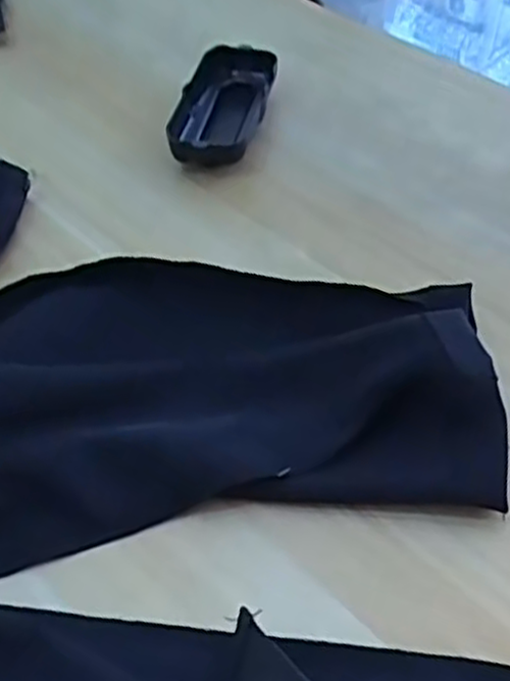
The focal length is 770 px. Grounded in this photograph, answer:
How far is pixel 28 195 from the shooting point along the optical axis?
0.488 m

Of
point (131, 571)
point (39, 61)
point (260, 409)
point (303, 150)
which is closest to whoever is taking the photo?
point (131, 571)

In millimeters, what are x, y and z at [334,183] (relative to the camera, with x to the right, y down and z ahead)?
(50, -98, 486)

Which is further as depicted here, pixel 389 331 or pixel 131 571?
pixel 389 331

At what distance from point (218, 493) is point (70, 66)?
1.267 ft

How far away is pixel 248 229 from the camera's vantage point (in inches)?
17.98

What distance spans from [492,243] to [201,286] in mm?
171

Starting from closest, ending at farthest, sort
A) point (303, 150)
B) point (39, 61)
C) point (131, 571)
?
point (131, 571), point (303, 150), point (39, 61)

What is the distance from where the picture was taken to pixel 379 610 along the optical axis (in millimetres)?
312

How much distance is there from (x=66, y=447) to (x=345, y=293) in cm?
15.7

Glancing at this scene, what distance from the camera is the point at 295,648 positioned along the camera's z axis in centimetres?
30.3

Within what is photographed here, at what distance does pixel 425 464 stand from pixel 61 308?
0.635ft

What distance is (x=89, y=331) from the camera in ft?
1.255

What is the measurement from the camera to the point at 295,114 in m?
0.522

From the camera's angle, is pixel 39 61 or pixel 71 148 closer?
pixel 71 148

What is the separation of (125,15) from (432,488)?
467mm

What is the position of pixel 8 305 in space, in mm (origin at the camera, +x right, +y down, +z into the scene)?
(-126, -18, 394)

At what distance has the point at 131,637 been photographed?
302 millimetres

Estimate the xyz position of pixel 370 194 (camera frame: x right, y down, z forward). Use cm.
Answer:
(7.1, -8.9, 47.6)

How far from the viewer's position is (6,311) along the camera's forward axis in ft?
1.279

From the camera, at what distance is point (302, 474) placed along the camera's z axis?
1.114ft

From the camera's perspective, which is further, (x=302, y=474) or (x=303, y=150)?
(x=303, y=150)

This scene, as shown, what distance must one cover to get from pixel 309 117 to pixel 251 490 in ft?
0.934
